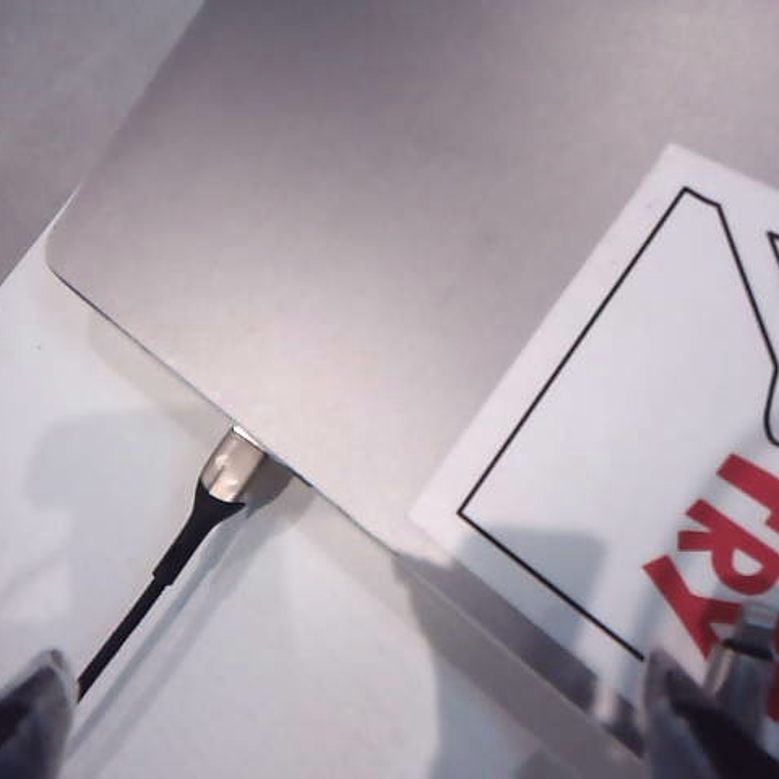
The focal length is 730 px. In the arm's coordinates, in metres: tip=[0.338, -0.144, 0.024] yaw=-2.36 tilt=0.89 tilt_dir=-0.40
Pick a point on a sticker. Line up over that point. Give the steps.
Sticker: pixel (664, 455)
Spot straight below the gripper: (509, 662)
Error right in the picture ~ 0.037 m
Error up in the picture ~ 0.038 m
Picture right, in the arm's axes = (cos(yaw), sin(yaw)) = (cos(-2.36), sin(-2.36)) = (-0.710, -0.704)
Picture up, in the arm's axes = (-sin(yaw), cos(yaw)) = (0.704, -0.710)
Move = error right * picture right + error up * picture up = 0.037 * (-0.710, -0.704) + 0.038 * (0.704, -0.710) = (0.000, -0.053) m
Target = tip + move = (0.338, -0.144) + (0.000, -0.053) = (0.338, -0.197) m
Distance to move = sqrt(0.000**2 + (-0.053)**2) = 0.053 m
Already lined up (within 0.02 m)? 0.053 >= 0.02, so no
